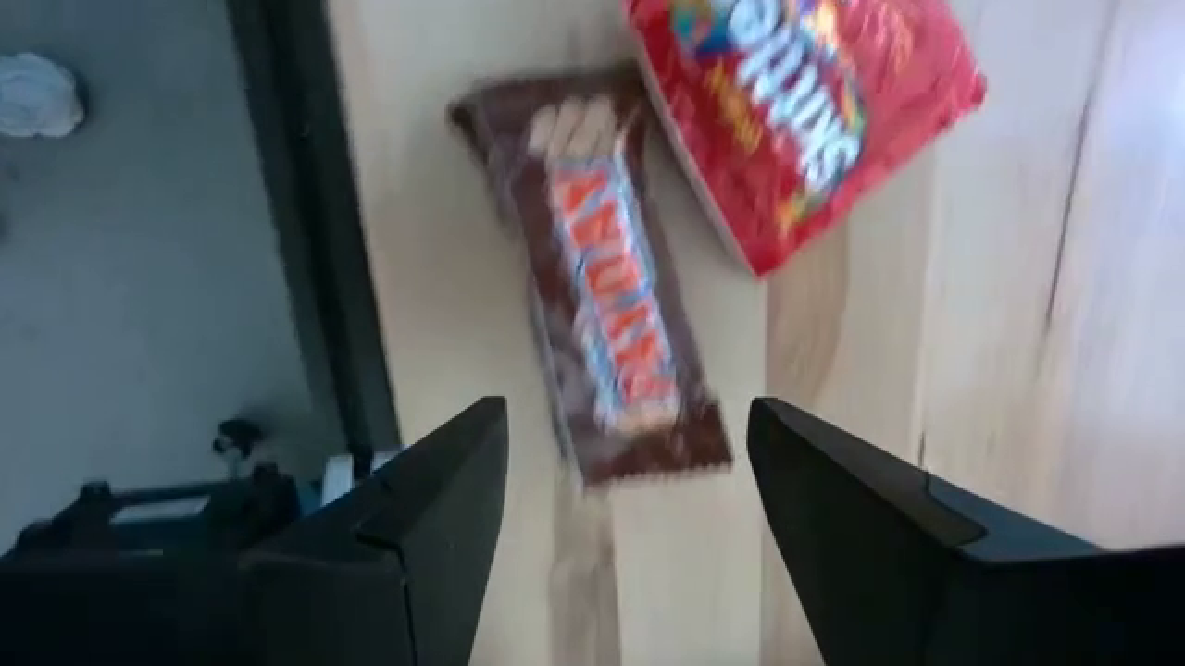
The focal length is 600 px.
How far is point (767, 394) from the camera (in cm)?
16.5
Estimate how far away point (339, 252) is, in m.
0.144
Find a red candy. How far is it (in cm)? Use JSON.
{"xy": [808, 89], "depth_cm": 12.6}
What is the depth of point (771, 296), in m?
0.157
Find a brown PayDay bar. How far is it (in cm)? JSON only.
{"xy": [552, 128], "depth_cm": 12.4}
